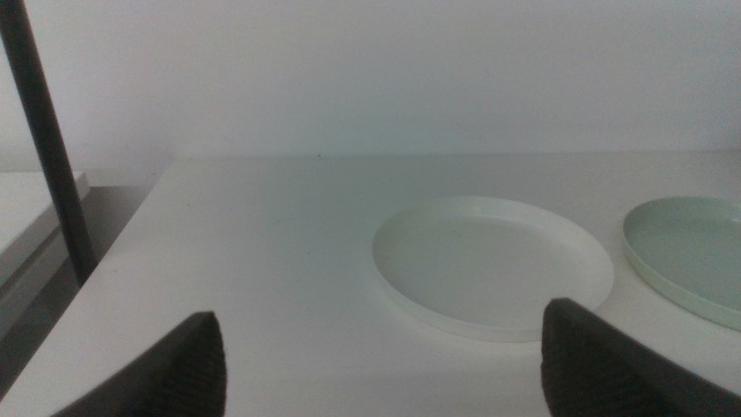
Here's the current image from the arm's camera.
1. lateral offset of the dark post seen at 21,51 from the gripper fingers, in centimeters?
Estimate: 24.2cm left.
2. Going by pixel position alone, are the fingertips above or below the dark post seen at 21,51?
In the photo, the fingertips are below the dark post seen at 21,51.
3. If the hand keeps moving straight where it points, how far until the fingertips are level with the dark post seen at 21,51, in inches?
I'd say 10.9in.
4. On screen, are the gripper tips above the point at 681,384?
Yes.
